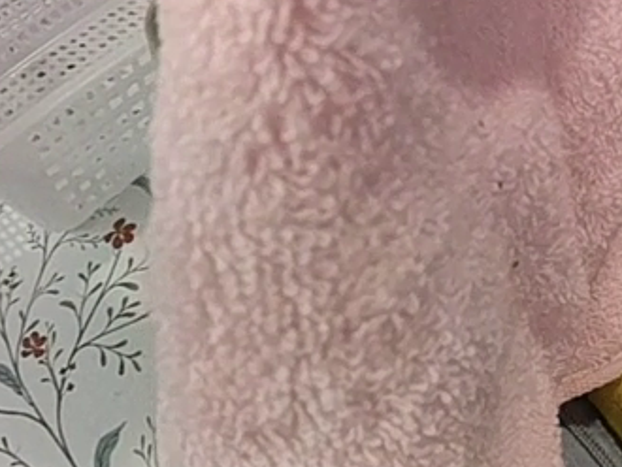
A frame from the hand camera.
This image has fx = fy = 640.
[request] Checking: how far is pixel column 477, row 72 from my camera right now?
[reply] 8.1 cm.
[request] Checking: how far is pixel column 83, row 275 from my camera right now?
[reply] 32.8 cm.
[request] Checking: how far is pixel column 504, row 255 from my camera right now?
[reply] 9.0 cm.
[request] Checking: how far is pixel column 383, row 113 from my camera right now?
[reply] 6.4 cm.
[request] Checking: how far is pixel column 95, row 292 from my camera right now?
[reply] 32.0 cm.
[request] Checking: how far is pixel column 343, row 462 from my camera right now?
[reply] 7.4 cm.
